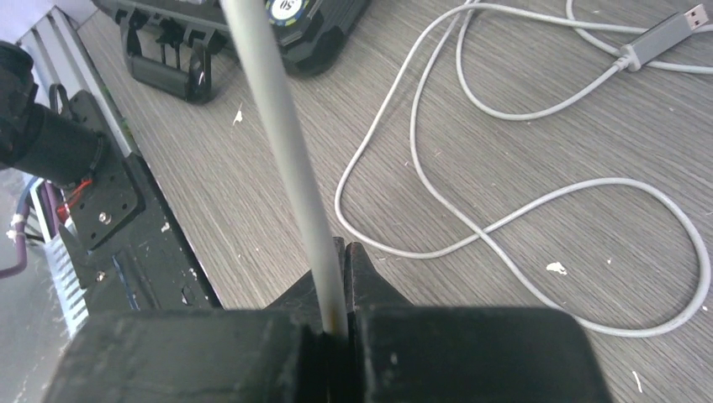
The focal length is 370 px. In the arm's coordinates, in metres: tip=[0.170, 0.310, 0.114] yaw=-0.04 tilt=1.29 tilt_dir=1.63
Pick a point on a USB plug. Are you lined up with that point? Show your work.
USB plug: pixel (677, 27)
Spot straight below the gripper: (396, 289)
Gap right in the picture ≈ 0.184 m
Gap up in the picture ≈ 0.141 m
Picture right, in the arm's axes = (cos(yaw), sin(yaw)) = (cos(-0.04), sin(-0.04)) = (0.999, -0.040)
Picture up, in the arm's axes = (-sin(yaw), cos(yaw)) = (0.040, 0.999)
Move = gap right · picture right + gap up · picture up = 0.184 · (0.999, -0.040) + 0.141 · (0.040, 0.999) = (0.189, 0.133) m
New position = tip + move = (0.170, 0.310) + (0.189, 0.133) = (0.359, 0.443) m
Distance to move = √(0.189² + 0.133²) = 0.231 m
Lined up (within 0.02 m)? 0.231 ≥ 0.02, so no
